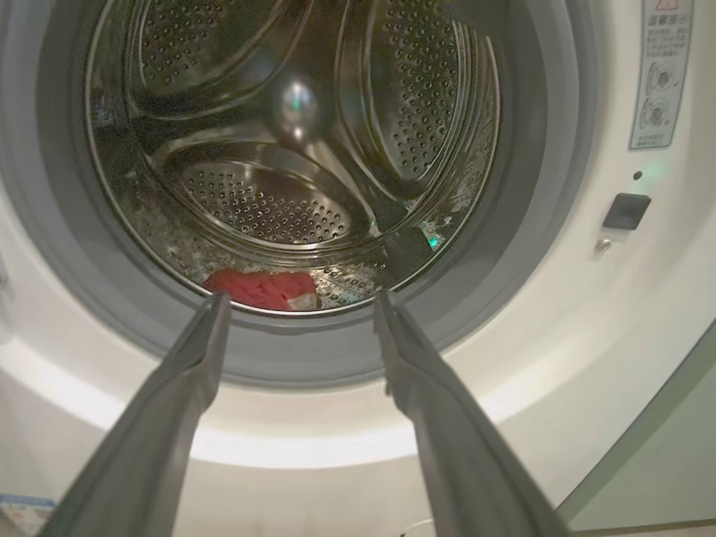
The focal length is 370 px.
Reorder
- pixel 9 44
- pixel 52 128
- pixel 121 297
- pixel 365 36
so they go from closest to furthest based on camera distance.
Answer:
pixel 9 44 → pixel 52 128 → pixel 121 297 → pixel 365 36

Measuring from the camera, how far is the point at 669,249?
243 millimetres

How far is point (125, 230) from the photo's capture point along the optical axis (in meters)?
0.279

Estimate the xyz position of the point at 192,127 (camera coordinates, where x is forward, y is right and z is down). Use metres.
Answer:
(0.526, -0.250, -0.215)

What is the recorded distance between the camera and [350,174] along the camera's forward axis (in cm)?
59.7

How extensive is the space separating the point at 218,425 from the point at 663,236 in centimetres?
35.4

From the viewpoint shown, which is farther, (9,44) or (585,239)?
(585,239)

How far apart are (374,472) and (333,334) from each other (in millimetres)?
137

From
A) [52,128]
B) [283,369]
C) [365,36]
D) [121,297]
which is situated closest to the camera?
[52,128]

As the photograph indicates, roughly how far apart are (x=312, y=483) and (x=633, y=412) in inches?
11.05

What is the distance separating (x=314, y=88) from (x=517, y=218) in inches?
15.79

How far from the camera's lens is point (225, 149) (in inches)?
22.19

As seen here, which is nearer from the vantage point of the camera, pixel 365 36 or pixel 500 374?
pixel 500 374

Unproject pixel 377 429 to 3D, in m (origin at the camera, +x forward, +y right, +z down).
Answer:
(0.336, 0.017, 0.144)

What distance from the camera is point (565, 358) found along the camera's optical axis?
29.0cm

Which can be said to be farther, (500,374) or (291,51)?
(291,51)

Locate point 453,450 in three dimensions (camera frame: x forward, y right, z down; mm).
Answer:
(67, 16, 32)

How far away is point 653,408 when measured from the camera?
1.156 ft

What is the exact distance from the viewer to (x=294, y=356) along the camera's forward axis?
29.9 centimetres

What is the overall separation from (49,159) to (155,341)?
138 millimetres

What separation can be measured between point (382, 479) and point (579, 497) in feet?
0.801

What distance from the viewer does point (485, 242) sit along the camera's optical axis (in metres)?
0.260

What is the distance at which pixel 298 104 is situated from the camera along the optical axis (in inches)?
21.24
